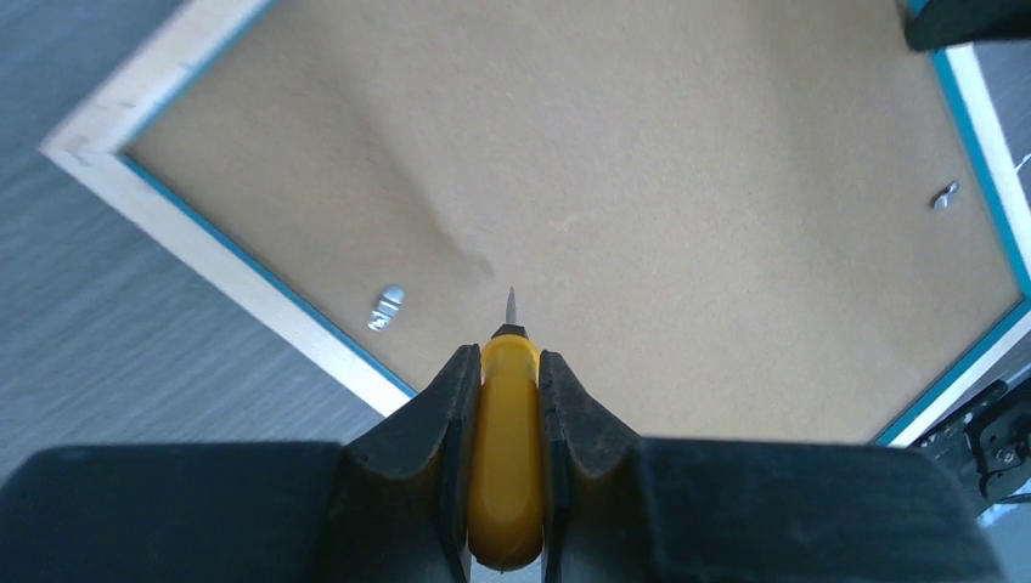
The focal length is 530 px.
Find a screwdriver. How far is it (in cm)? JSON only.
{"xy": [520, 497], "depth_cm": 4.5}
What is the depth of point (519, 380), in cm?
11.2
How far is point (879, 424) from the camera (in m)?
0.361
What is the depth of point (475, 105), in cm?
21.9
